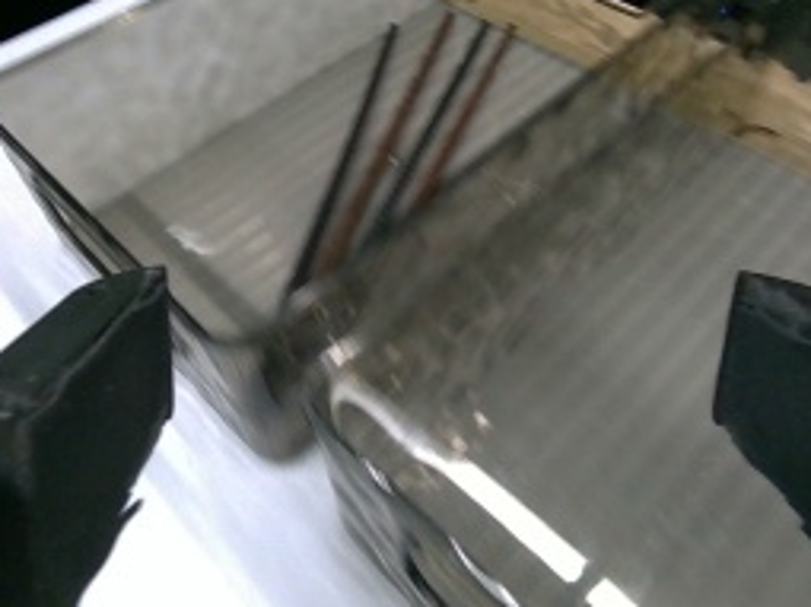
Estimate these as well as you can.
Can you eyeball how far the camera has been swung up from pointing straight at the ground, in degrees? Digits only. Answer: 35
